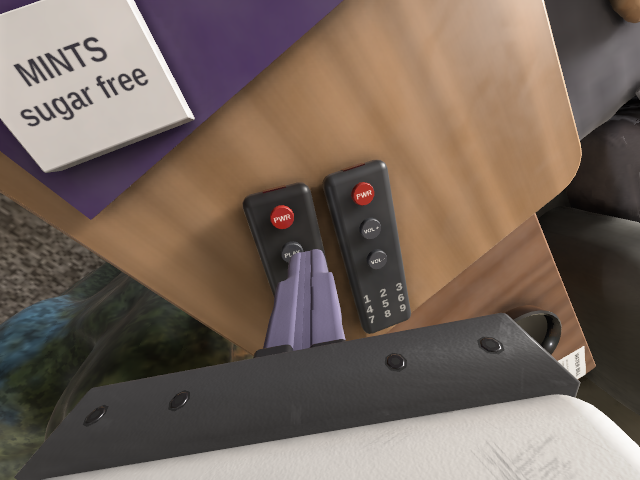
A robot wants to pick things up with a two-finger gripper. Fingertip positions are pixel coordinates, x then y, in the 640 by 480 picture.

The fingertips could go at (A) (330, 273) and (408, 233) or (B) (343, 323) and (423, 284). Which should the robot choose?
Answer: A

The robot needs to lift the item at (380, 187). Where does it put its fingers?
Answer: [[330, 267], [406, 239]]

